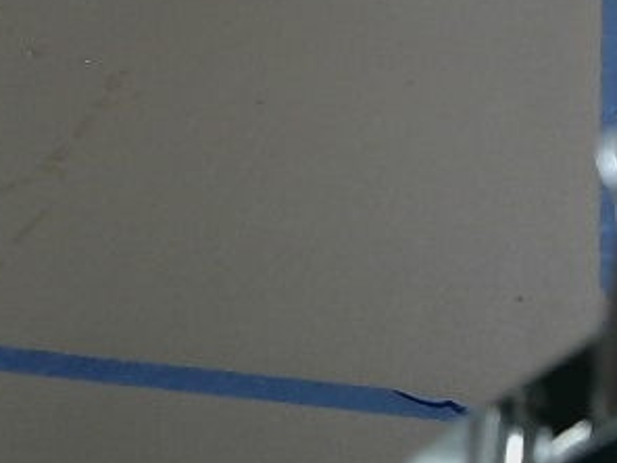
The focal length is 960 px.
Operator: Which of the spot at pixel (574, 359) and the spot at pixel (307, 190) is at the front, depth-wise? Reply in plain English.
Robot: That would be the spot at pixel (574, 359).
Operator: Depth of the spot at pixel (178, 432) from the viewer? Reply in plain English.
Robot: Approximately 306mm.
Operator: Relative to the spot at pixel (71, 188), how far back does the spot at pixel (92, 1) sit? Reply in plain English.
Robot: Roughly 117mm.
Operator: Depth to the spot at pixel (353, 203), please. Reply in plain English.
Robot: 384mm, roughly.
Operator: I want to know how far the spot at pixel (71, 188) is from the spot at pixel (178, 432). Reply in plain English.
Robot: 135mm
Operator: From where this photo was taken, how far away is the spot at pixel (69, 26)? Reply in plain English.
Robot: Somewhere near 500mm.
